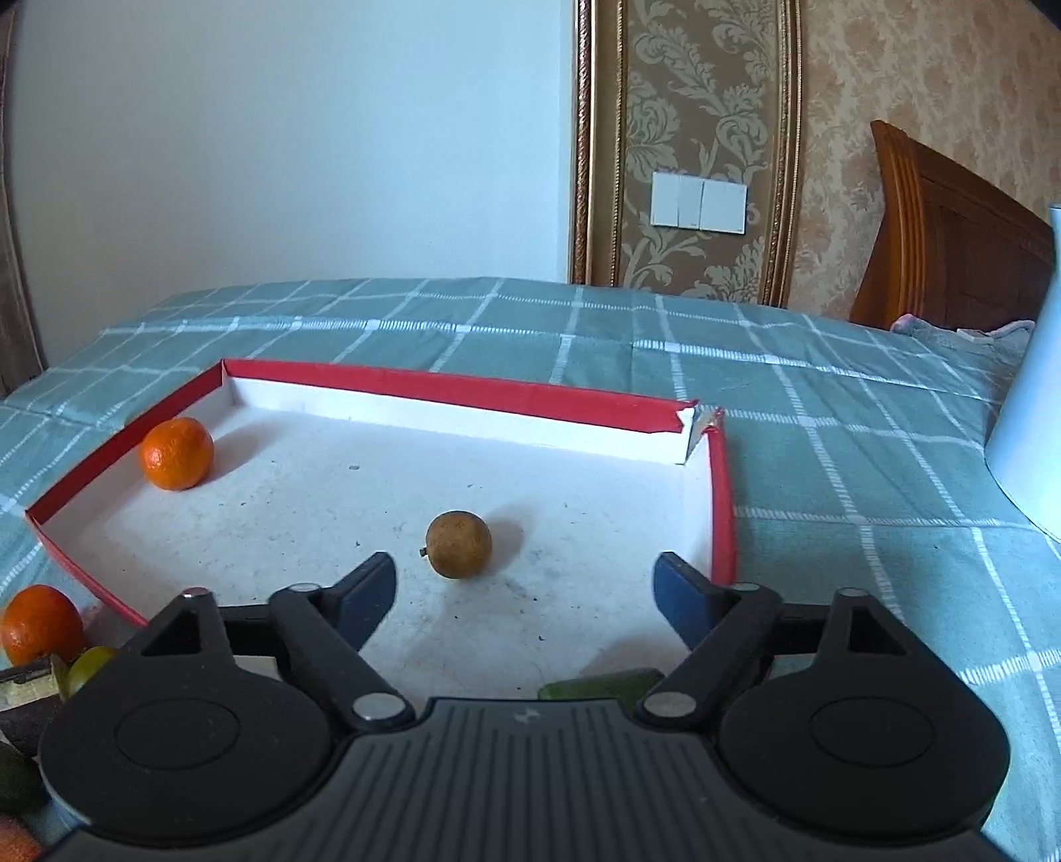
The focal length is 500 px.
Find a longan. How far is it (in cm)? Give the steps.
Pixel: (457, 544)
Opposite edges: (447, 578), (469, 512)
Apparent size = √((469 − 447)² + (578 − 512)²) = 70 px
Physical size ≈ 2.7 cm
Distance = focal length × physical size / apparent size = 500 × 2.7 / 70 = 19.3 cm
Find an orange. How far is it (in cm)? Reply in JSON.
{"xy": [175, 453], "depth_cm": 21.4}
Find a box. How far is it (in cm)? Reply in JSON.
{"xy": [465, 388], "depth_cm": 26.6}
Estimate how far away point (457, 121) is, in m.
0.684
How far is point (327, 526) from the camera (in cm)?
21.3
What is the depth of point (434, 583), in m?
0.189
